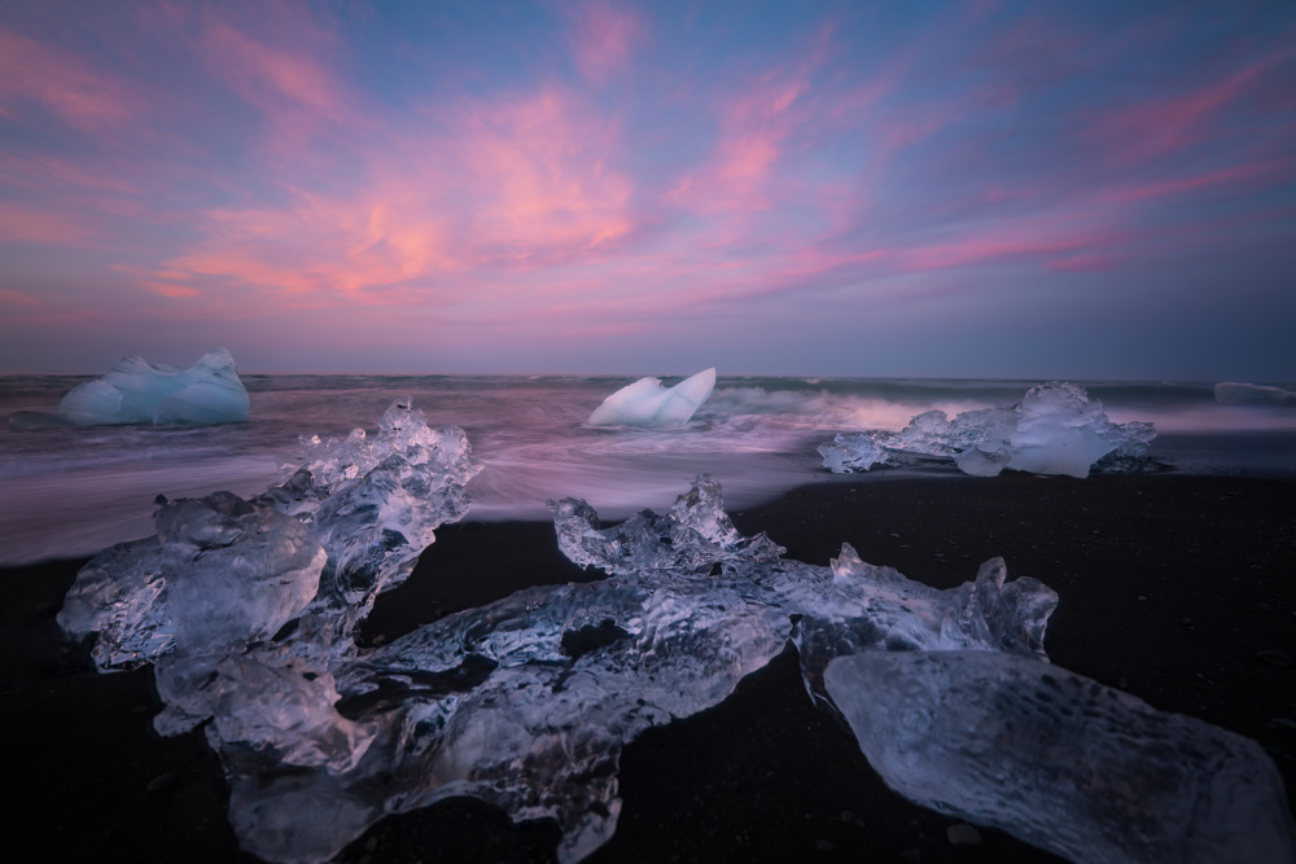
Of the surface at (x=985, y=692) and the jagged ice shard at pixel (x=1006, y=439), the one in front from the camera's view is the surface at (x=985, y=692).
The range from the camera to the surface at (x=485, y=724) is 1.79 metres.
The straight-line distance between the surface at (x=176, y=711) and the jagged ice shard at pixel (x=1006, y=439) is 5.04 metres.
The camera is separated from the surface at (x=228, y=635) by 2.01 metres.
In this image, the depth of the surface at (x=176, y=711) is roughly 1.92 metres.
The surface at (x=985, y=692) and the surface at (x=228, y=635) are 2.25 metres apart.
